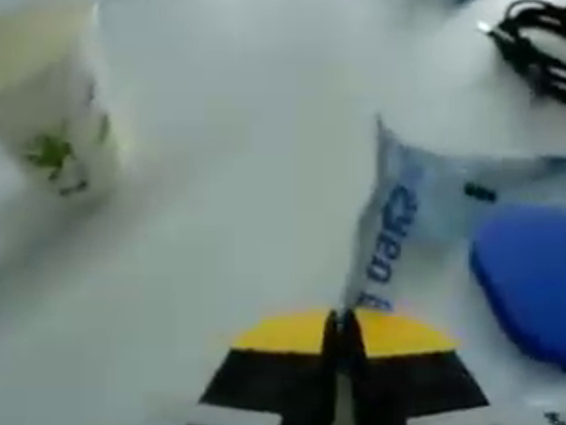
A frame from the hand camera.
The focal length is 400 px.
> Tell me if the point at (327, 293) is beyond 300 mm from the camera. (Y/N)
N.
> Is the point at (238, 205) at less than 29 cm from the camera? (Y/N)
Y.
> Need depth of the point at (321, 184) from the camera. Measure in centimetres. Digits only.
17.3
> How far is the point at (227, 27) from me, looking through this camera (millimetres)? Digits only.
243
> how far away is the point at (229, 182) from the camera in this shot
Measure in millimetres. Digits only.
175
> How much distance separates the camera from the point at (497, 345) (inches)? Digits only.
4.7
